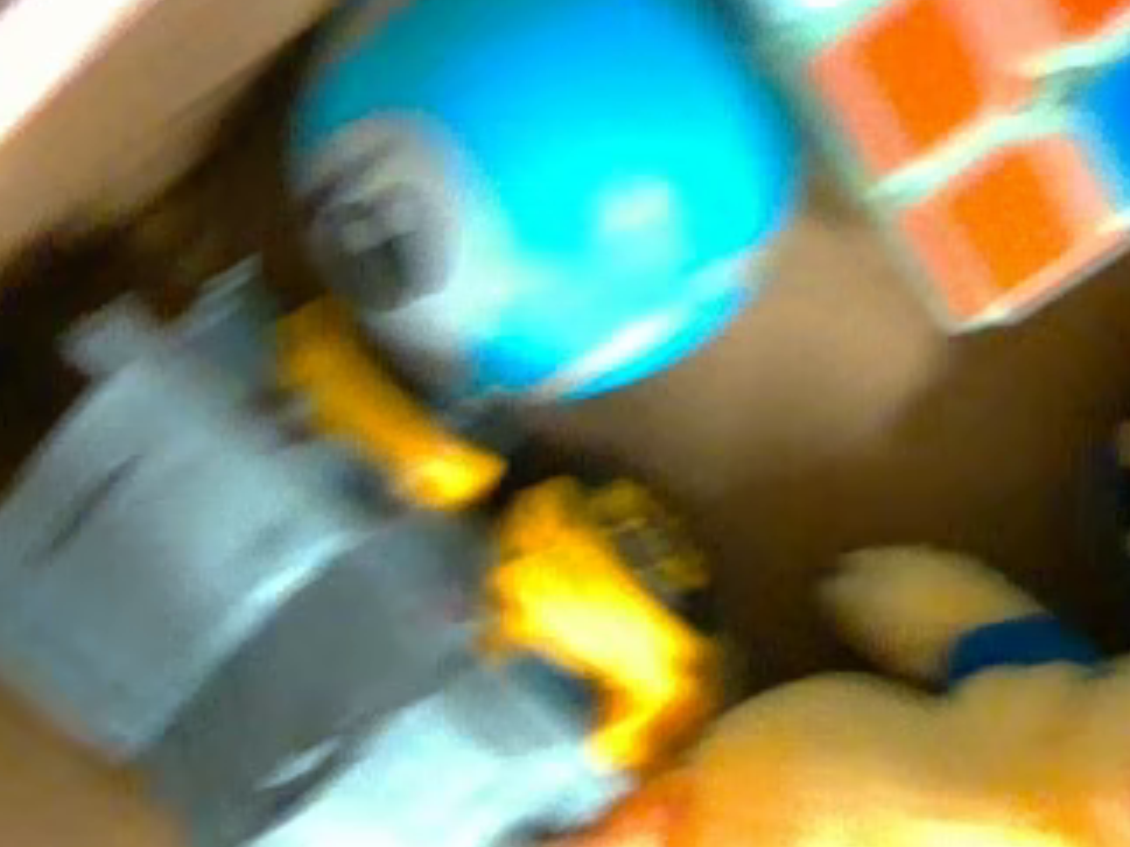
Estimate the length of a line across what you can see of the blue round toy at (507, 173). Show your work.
Real size: about 5.5 cm
Endpoints: (335, 285), (732, 30)
Size in the image = sqrt((732 - 335)^2 + (285 - 30)^2) = 472 px
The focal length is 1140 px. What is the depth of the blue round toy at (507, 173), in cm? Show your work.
Distance = focal length * real size / size in the image = 1140 * 5.5 / 472 = 13.3 cm
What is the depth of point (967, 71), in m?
0.12
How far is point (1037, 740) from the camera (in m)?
0.15
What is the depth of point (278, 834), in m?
0.13
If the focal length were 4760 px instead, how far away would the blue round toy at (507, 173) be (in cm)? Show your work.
Distance = focal length * real size / size in the image = 4760 * 5.5 / 472 = 55.5 cm
